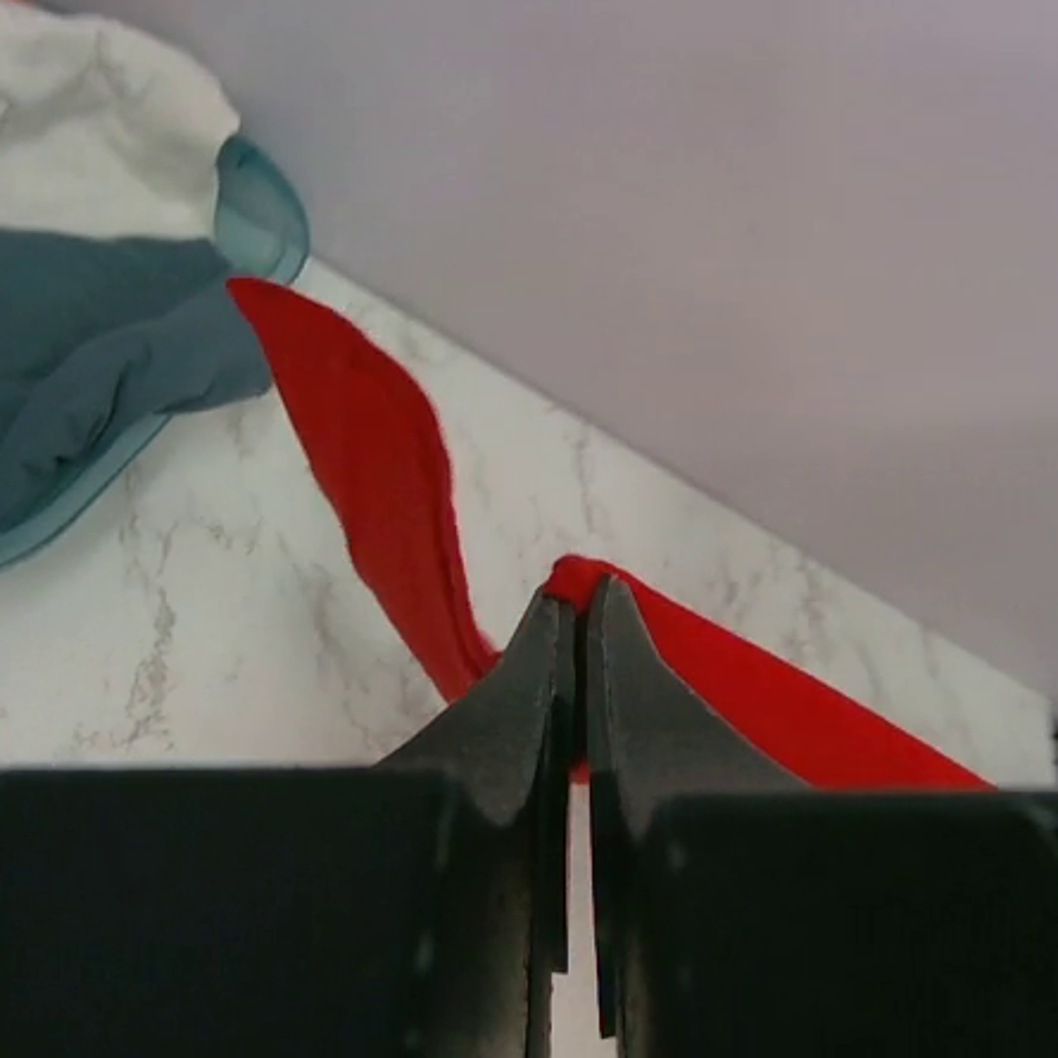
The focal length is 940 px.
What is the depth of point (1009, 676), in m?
0.99
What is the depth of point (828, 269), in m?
0.64
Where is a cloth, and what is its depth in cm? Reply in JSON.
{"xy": [39, 120], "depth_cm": 55.3}
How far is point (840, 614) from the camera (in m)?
0.88
